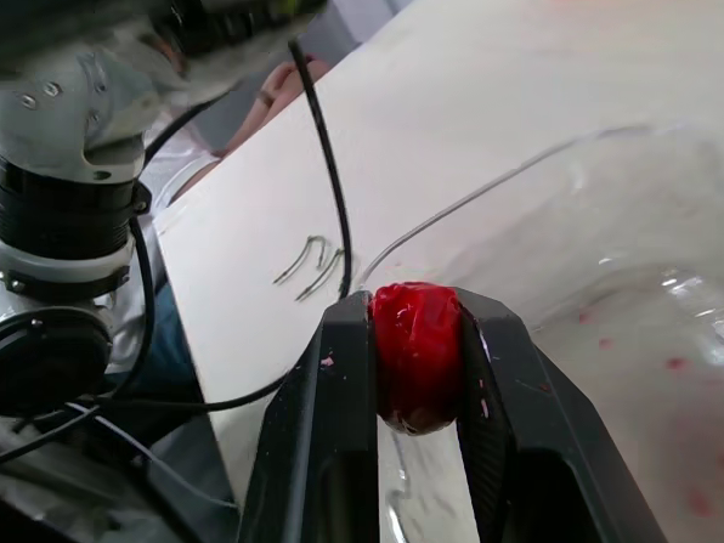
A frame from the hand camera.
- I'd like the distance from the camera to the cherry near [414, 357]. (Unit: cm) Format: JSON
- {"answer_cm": 7.7}
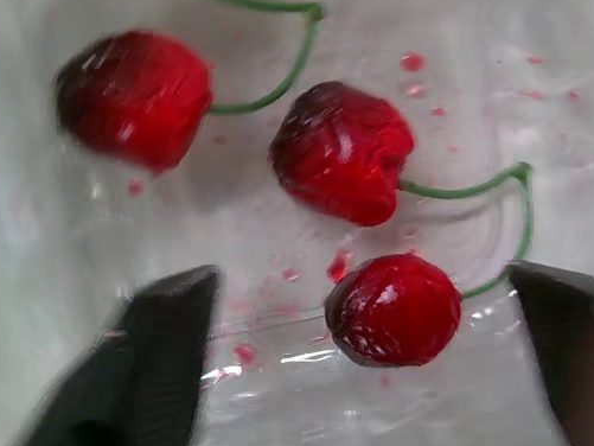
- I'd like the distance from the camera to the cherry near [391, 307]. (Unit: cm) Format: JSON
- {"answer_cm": 9.7}
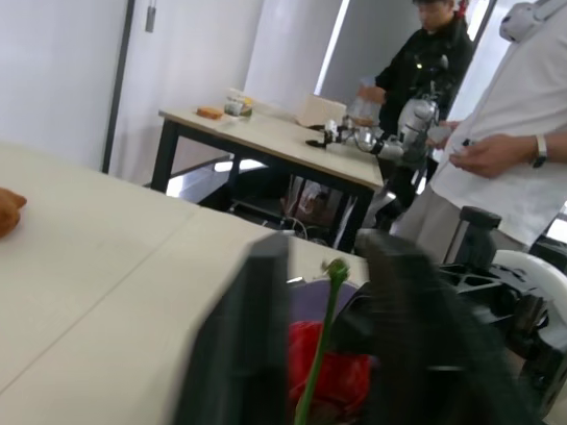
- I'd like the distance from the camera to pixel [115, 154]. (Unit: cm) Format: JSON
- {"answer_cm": 132.0}
